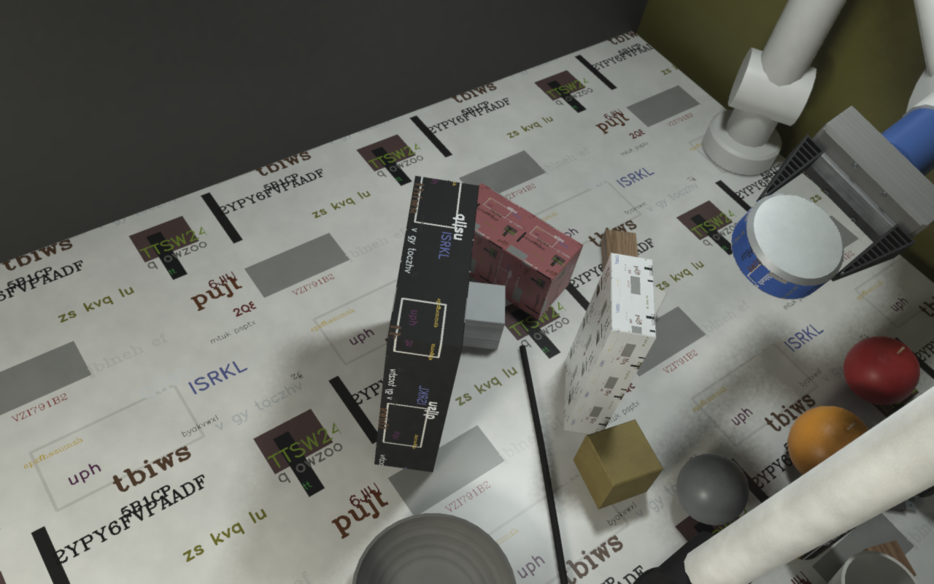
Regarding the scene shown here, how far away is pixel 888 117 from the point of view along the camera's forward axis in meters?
1.05

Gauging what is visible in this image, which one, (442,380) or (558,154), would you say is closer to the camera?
(442,380)

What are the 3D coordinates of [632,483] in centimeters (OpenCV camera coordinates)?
(15.4, 17.8, 77.6)

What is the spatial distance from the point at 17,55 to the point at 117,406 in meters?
0.33

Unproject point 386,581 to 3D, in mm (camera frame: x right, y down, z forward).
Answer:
(-70, 253, 729)

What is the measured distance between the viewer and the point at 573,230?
1.02 m

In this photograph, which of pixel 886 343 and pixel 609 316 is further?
pixel 886 343

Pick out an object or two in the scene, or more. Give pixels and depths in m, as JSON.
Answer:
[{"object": "cube", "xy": [617, 463], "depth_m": 0.774}, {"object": "box", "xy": [426, 323], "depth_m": 0.639}]

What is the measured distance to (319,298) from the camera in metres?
0.91

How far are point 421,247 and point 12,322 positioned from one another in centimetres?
45.4

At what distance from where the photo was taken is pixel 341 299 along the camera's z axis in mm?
912

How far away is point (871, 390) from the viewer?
88.5cm

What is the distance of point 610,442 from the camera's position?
786 mm

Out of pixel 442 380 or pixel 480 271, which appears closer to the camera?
pixel 442 380

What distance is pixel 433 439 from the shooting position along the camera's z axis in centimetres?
75.0

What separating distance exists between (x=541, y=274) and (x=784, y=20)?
0.43 m

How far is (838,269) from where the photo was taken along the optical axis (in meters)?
0.67

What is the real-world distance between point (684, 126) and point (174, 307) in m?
0.72
